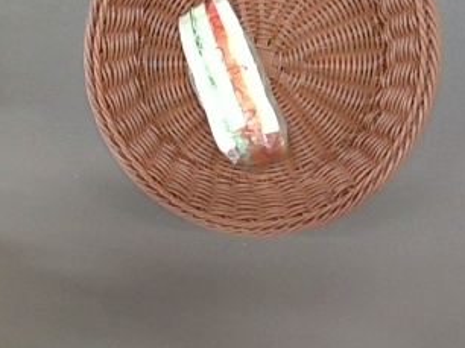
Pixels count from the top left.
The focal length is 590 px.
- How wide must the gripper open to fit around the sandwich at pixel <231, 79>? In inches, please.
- about 2.2in
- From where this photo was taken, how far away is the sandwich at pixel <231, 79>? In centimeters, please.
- about 45.4cm
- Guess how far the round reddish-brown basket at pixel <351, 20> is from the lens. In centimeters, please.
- about 51.3cm
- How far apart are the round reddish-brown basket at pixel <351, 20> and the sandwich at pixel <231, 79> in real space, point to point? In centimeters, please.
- about 13.8cm
